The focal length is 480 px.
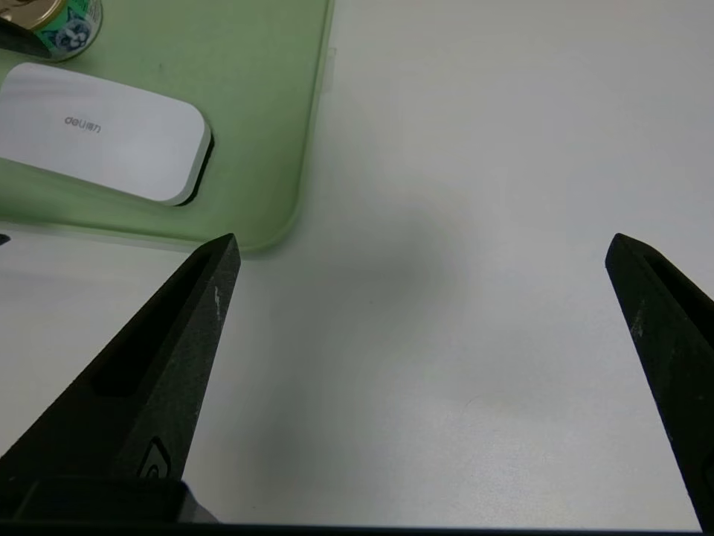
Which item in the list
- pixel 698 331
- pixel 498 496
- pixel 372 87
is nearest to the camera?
pixel 698 331

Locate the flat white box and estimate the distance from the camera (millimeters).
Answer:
[96, 129], 285 millimeters

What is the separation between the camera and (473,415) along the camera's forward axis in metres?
0.274

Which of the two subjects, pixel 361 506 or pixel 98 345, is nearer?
pixel 361 506

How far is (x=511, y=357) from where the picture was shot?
27.7 cm

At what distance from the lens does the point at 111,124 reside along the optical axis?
0.285m

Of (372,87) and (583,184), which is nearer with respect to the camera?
(583,184)

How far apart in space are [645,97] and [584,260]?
4.42 inches

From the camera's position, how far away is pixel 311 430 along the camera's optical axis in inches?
11.12

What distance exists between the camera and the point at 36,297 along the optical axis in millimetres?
310

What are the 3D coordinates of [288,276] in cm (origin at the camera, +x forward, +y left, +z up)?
(29.7, 4.1, -0.5)

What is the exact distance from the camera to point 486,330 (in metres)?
0.280

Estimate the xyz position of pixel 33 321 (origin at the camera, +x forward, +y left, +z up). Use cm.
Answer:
(30.8, 20.2, -3.4)

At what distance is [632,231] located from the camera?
0.920ft

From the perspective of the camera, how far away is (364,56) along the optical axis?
1.027ft

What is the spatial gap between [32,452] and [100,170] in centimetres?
25.5

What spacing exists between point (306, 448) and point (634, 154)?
265 millimetres

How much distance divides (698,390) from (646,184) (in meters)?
0.246
